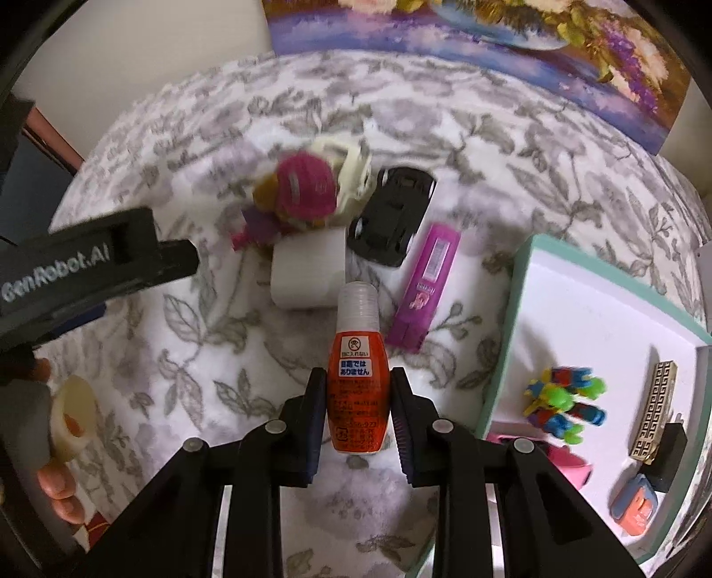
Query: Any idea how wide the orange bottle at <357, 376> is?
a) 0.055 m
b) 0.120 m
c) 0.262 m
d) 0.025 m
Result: d)
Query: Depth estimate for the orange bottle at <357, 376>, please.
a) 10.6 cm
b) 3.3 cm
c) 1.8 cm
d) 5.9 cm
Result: a)
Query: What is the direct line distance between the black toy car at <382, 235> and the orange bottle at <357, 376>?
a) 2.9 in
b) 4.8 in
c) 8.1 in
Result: a)
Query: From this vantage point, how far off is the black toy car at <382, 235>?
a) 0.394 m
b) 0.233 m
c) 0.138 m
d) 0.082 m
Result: c)
